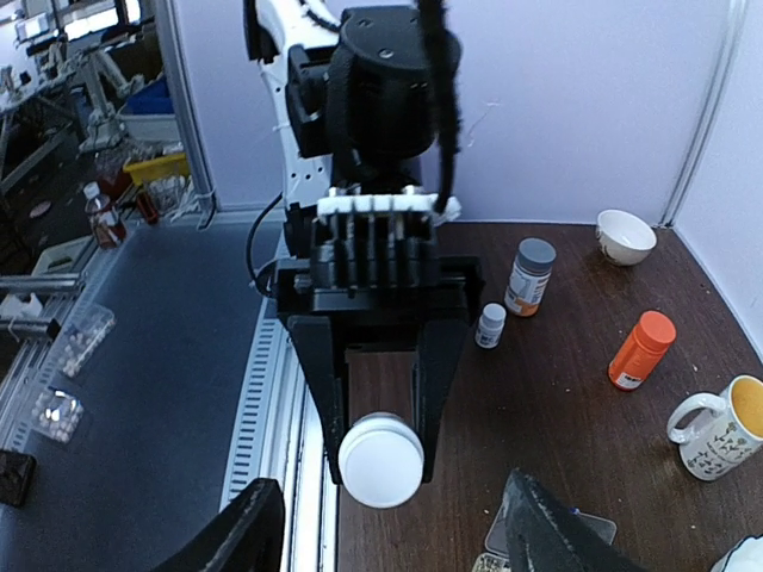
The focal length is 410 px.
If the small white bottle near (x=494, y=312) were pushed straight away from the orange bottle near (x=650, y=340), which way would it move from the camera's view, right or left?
left

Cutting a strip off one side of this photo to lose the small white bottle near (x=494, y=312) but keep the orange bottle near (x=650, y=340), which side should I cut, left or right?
left

